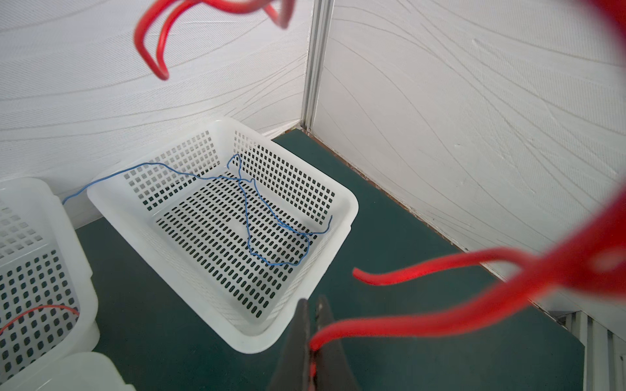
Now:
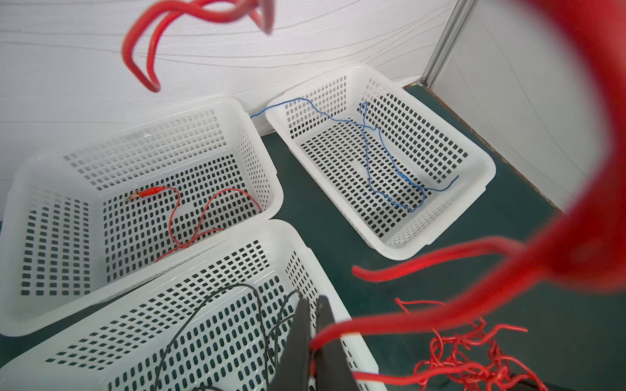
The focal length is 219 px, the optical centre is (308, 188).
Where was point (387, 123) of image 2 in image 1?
[262, 172]
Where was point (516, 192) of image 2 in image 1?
[390, 215]
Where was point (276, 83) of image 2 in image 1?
[113, 150]
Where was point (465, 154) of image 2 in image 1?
[333, 194]
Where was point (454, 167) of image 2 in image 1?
[328, 207]
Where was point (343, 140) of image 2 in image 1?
[218, 198]
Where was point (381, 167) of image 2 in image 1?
[263, 220]
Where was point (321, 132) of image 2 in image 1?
[191, 194]
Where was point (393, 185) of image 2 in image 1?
[277, 238]
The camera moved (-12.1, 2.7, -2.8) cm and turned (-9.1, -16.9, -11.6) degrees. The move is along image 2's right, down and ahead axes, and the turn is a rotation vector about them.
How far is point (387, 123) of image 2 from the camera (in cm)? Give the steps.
Match in image 1: (262, 172)
Lens distortion: small
With the camera's turn undone = (262, 172) rotated by (9.1, 16.9, 11.6) degrees = (334, 134)
Shift in x = 334 - 387 = -53 px
Pixels from centre = 334 - 308 = 26 px
Depth = (focal length · move right - pixels from centre · move ahead) / shift = (219 · (-12.1) - 26 · (-2.8)) / (-53) = (-2649.9 - (-72.8)) / (-53) = -2577.1 / (-53) = 48.6 cm
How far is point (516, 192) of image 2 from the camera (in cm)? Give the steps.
Match in image 1: (390, 215)
Lens distortion: small
With the camera's turn undone = (390, 215) rotated by (9.1, 16.9, 11.6) degrees = (468, 207)
Shift in x = 468 - 516 = -48 px
Pixels from centre = 468 - 308 = 160 px
Depth = (focal length · move right - pixels from centre · move ahead) / shift = (219 · (-12.1) - 160 · (-2.8)) / (-48) = (-2649.9 - (-448)) / (-48) = -2201.9 / (-48) = 45.9 cm
